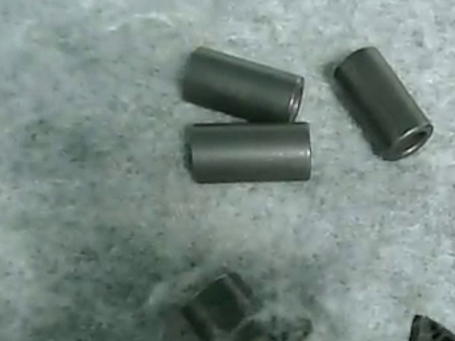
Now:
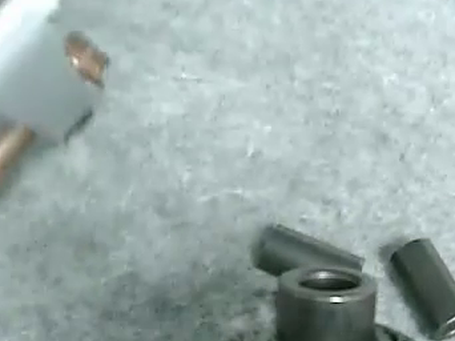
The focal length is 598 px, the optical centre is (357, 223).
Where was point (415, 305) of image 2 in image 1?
[365, 123]
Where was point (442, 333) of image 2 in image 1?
[397, 151]
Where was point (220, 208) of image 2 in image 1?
[134, 37]
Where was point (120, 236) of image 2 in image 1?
[20, 80]
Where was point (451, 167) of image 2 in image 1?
out of view
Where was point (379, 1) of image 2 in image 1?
out of view
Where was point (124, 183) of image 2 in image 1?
[16, 18]
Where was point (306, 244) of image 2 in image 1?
[234, 67]
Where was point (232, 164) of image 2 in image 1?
out of view
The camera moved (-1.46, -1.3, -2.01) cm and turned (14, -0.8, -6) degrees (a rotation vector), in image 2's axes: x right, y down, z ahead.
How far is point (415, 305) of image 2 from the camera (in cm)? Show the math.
Match in image 1: (365, 123)
Lens distortion: small
Corrected for the turn = (365, 123) rotated by (-14, 0.8, 6) degrees = (376, 272)
Parallax in x = 376 − 415 = -39 px
Pixels from centre = 376 − 357 = 19 px
Depth = (focal length × move right − pixels from centre × move ahead) / parallax = (598 × (-1.46) − 19 × (-2.01)) / (-39) = (-873.08 − (-38.19)) / (-39) = -834.89 / (-39) = 21.4 cm
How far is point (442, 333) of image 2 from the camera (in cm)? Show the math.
Match in image 1: (397, 151)
Lens distortion: small
Corrected for the turn = (397, 151) rotated by (-14, 0.8, 6) degrees = (405, 303)
Parallax in x = 405 − 442 = -37 px
Pixels from centre = 405 − 357 = 48 px
Depth = (focal length × move right − pixels from centre × move ahead) / parallax = (598 × (-1.46) − 48 × (-2.01)) / (-37) = (-873.08 − (-96.48)) / (-37) = -776.6 / (-37) = 21.0 cm
